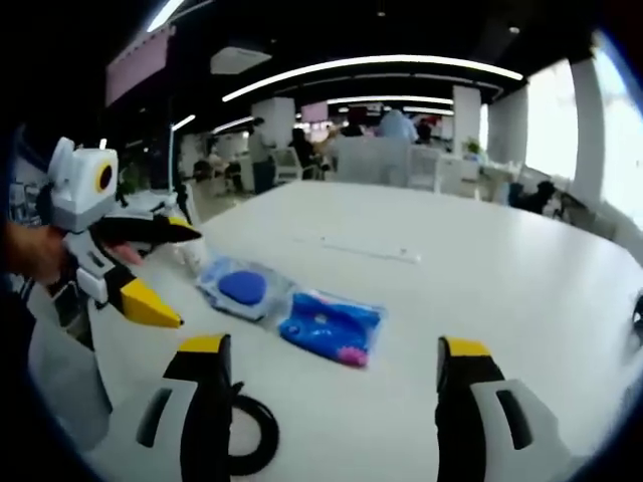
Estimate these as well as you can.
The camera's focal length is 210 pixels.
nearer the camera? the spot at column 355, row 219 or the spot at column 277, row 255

the spot at column 277, row 255

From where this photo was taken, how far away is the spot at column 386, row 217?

roughly 63.6 cm

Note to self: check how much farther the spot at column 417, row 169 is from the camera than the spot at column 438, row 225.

roughly 128.4 cm

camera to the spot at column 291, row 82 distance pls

roughly 425.6 cm

